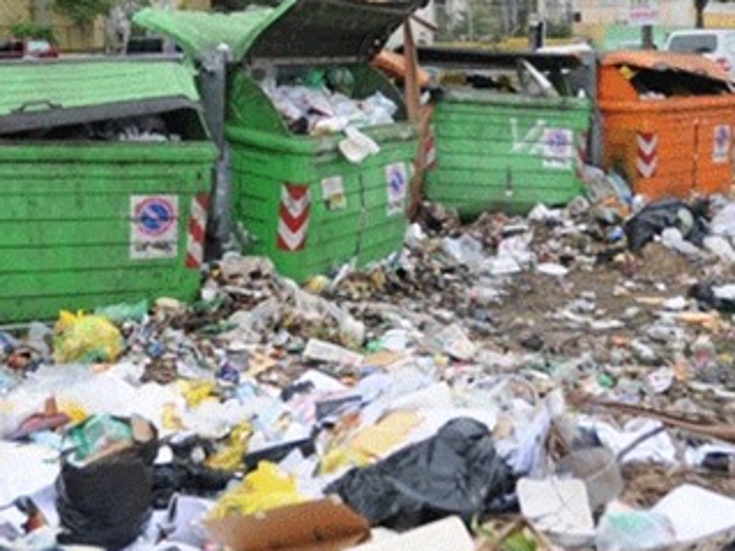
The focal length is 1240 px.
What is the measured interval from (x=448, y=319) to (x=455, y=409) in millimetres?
2411

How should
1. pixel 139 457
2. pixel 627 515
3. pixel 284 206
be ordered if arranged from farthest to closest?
pixel 284 206, pixel 139 457, pixel 627 515

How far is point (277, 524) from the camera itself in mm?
3558

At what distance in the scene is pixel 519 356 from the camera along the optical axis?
20.1 ft

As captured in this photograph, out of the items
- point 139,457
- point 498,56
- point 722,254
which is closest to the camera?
point 139,457

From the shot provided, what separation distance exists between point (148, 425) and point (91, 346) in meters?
1.12

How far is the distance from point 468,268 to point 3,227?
3.40 m

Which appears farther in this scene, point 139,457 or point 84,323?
point 84,323

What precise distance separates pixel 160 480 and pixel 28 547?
0.55 meters

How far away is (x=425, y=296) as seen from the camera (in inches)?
298

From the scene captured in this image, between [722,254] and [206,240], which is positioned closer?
[206,240]

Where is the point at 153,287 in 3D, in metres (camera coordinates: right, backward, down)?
(-1.06, -6.29, 0.05)

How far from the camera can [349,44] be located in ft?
28.5

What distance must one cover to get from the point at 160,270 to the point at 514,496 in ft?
9.75

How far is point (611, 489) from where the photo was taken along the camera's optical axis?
3.79m

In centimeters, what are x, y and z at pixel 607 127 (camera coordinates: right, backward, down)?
(212, -1079, -130)

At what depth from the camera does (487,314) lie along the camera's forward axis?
7.24 m

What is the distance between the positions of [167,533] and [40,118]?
2.66 meters

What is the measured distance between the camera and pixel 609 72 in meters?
10.8

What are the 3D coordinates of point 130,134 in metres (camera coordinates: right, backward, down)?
(-1.22, -6.49, -0.73)

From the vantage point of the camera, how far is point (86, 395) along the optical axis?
16.5 feet

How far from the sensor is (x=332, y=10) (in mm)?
7763

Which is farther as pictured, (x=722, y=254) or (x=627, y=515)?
(x=722, y=254)
